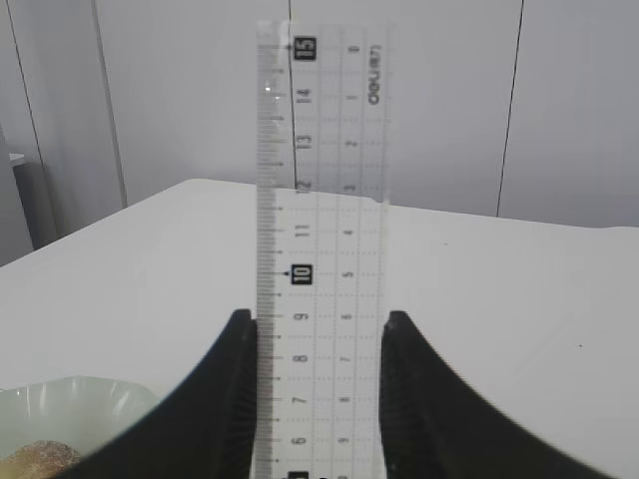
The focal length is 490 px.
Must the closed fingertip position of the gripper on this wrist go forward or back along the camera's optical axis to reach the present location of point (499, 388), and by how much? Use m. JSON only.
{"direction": "forward", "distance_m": 0.316}

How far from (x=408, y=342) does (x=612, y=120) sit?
844mm

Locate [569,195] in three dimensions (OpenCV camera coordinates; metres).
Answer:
(0.428, -0.043, 0.853)

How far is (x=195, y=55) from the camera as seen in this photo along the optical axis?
993mm

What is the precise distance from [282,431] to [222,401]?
0.042 m

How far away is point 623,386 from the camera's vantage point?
0.435 meters

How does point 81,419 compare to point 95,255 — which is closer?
point 81,419

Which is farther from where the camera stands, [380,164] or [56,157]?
[56,157]

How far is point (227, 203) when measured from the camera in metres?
0.914

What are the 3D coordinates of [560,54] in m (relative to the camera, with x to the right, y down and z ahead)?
(0.376, -0.261, 0.777)

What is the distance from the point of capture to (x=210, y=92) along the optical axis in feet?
3.322

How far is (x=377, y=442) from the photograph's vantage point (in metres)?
0.117

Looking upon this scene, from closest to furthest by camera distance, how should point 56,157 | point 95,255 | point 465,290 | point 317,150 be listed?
point 317,150 → point 465,290 → point 95,255 → point 56,157

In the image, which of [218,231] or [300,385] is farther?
[218,231]

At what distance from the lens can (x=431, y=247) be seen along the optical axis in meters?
0.707

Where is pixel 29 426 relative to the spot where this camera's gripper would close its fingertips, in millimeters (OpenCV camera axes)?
(-212, 126, 239)

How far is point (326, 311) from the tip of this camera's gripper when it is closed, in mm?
11

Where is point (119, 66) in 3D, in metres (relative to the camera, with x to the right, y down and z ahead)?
(-0.439, -0.334, 1.073)

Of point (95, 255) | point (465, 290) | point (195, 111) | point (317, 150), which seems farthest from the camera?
point (195, 111)

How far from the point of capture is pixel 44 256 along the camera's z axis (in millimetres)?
726

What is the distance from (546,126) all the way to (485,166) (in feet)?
0.383

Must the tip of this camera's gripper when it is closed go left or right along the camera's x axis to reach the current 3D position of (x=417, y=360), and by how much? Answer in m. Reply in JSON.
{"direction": "right", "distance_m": 0.019}

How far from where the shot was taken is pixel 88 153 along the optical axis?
124.7cm

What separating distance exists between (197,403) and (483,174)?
87.7 centimetres

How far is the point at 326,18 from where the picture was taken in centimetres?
88.2

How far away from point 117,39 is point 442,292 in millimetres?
876
